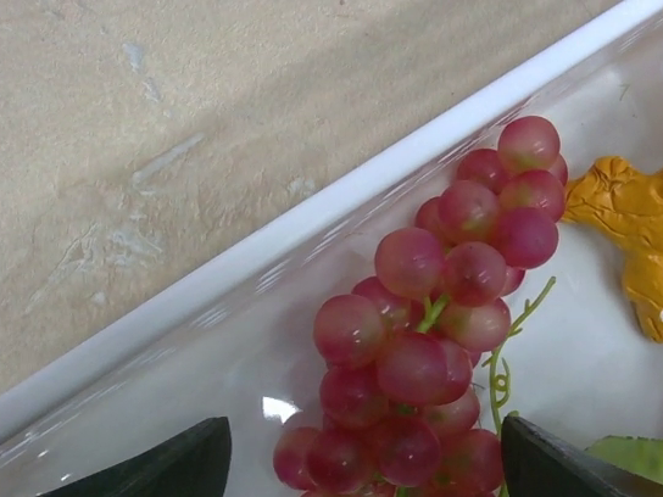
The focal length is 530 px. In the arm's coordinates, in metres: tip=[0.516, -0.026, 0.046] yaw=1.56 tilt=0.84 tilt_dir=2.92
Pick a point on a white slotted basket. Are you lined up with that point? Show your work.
White slotted basket: pixel (205, 356)
Going straight down, the gripper lands at: (362, 429)
Gap right in the picture ≈ -0.044 m
Gap up in the picture ≈ 0.020 m
Picture right, in the arm's axes = (cos(yaw), sin(yaw)) = (cos(1.56), sin(1.56)) = (0.011, 1.000)
Picture up, in the arm's axes = (-sin(yaw), cos(yaw)) = (-1.000, 0.011)
Move = gap right · picture right + gap up · picture up = -0.044 · (0.011, 1.000) + 0.020 · (-1.000, 0.011) = (-0.020, -0.044) m
Target = tip + move = (0.516, -0.026) + (-0.020, -0.044) = (0.496, -0.070) m
Distance to move = √((-0.020)² + (-0.044)²) = 0.048 m
Lined up (within 0.02 m)? 0.048 ≥ 0.02, so no
